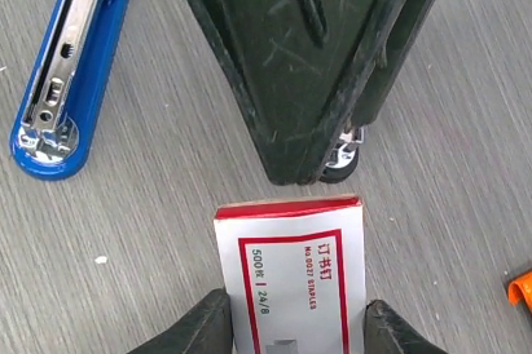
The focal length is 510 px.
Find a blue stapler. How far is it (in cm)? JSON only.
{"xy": [56, 119], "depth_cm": 24.2}
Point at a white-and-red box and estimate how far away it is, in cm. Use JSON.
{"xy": [293, 255], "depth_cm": 13.0}
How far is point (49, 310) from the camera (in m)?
0.26
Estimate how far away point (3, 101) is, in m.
0.26
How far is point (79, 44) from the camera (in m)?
0.25
